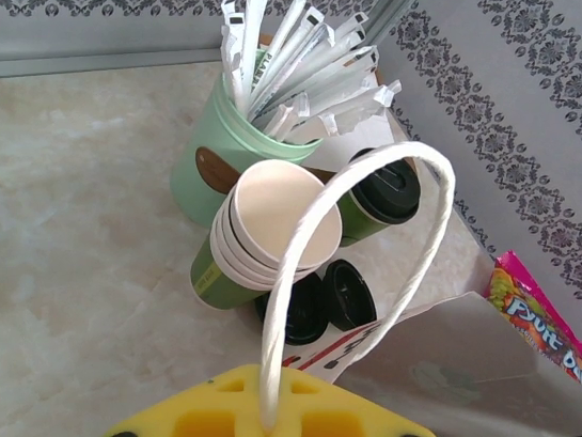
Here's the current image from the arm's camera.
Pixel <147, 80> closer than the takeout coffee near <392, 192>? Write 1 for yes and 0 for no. 0
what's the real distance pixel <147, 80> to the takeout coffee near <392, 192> 31.6 cm
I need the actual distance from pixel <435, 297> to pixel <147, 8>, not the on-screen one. 51.3 cm
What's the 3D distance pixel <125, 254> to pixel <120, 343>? 8.4 cm
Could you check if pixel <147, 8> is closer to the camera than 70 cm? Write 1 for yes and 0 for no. 1
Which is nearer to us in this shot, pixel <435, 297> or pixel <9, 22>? pixel <9, 22>
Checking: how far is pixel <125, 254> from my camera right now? 39.0 cm
